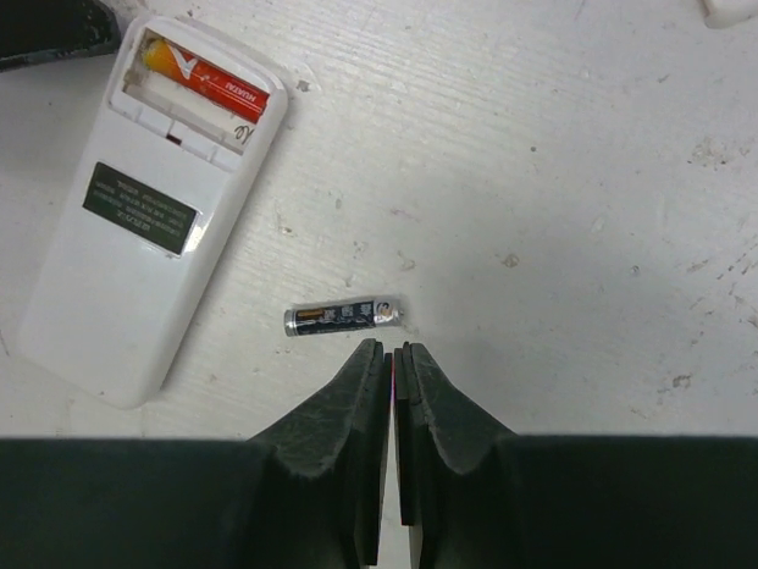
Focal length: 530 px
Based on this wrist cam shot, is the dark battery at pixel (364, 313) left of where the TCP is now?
Yes
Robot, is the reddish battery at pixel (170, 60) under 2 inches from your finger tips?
No
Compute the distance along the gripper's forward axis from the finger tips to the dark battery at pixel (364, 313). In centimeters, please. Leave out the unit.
3.2
